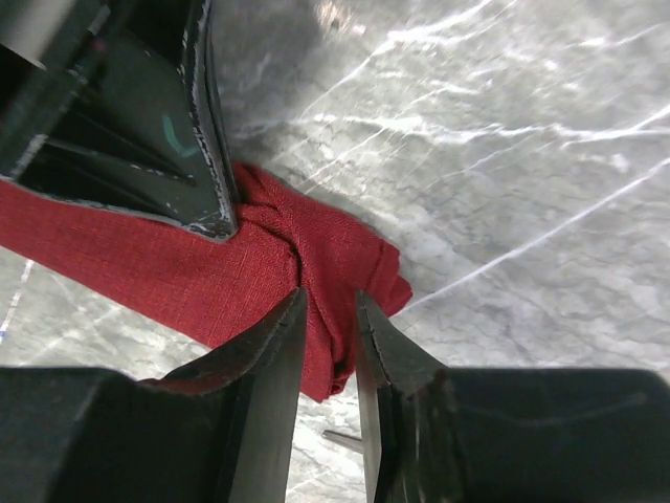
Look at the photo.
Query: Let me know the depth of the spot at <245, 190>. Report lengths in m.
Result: 0.177 metres
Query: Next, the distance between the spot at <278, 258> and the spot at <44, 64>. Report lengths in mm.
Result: 107 millimetres
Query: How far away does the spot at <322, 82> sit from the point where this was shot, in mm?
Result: 169 millimetres
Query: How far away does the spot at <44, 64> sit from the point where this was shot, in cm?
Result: 8.8 centimetres
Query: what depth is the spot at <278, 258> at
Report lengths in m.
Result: 0.178 metres
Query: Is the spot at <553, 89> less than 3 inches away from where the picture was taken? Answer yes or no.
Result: no
